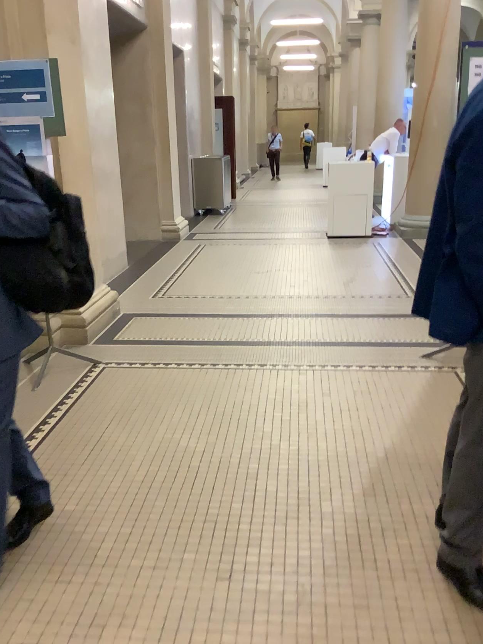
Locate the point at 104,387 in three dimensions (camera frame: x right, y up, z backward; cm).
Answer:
(-81, -39, -364)

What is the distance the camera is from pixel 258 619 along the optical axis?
1.85 m

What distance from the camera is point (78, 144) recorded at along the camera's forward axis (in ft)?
14.5

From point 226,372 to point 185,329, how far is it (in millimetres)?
834

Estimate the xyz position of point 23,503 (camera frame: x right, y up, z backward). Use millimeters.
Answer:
(-772, -643, -2173)

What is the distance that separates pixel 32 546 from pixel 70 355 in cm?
204

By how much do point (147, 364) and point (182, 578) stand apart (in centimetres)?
207

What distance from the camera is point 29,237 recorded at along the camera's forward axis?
1856 millimetres

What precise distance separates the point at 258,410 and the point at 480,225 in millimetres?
1919

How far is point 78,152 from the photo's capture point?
4.42 metres

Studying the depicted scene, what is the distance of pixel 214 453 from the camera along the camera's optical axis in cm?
284

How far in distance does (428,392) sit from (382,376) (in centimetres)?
36

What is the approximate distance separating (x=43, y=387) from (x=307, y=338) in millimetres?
1811

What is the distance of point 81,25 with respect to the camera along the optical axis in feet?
14.3

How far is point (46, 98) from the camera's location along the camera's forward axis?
3.58 metres

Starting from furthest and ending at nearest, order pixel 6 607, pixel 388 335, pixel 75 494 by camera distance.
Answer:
1. pixel 388 335
2. pixel 75 494
3. pixel 6 607

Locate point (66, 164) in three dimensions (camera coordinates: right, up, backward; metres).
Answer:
(-1.22, 1.10, -4.32)

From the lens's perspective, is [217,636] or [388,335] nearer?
[217,636]

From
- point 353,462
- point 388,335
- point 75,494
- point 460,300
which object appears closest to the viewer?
point 460,300

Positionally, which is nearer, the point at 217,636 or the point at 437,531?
the point at 217,636

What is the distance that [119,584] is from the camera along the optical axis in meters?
2.02

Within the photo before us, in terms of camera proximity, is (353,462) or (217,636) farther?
(353,462)

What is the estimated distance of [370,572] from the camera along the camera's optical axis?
6.72 feet
